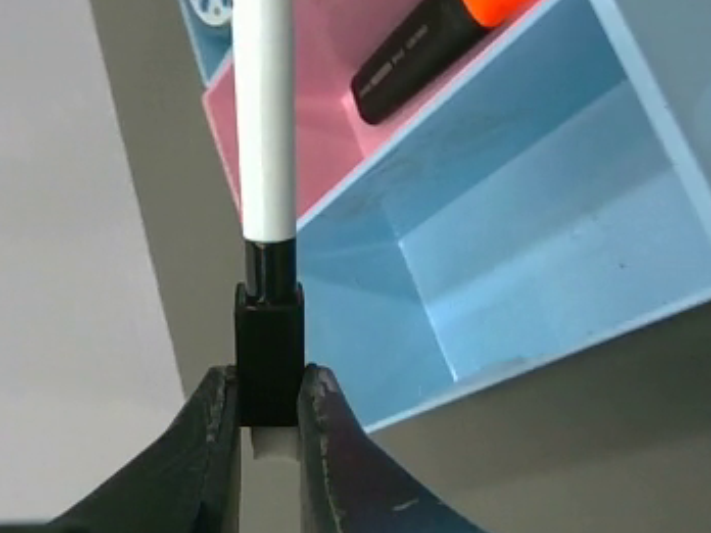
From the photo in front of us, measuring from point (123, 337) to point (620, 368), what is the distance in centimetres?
36.4

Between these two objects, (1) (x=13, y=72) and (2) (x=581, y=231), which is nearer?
(2) (x=581, y=231)

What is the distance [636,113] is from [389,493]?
0.632 ft

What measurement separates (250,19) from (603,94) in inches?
6.48

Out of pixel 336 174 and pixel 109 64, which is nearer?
pixel 336 174

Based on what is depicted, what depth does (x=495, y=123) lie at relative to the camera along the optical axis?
9.64 inches

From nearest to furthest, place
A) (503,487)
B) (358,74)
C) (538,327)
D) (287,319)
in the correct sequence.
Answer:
(287,319) < (538,327) < (503,487) < (358,74)

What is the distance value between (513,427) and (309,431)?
20.8 cm

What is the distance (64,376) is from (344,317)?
276 millimetres

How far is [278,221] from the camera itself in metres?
0.130

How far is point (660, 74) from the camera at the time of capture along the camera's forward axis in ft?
0.550

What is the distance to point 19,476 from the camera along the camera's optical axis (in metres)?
0.469

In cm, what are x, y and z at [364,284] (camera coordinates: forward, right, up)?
(32.1, 0.3, -0.7)

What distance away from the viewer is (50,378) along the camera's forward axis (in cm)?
50.0

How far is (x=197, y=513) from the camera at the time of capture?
8.2 cm

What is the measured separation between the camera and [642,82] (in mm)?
166

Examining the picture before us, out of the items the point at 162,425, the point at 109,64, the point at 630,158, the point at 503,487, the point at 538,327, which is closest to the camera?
the point at 630,158

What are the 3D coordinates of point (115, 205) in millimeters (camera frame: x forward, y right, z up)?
(567, -175, 45)

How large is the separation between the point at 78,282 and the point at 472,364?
1.053ft

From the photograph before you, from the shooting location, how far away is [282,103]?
0.410ft

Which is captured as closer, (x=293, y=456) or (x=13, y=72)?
(x=293, y=456)

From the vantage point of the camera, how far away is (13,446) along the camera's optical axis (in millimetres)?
474

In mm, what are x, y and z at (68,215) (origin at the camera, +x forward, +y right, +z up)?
(544, -202, 36)
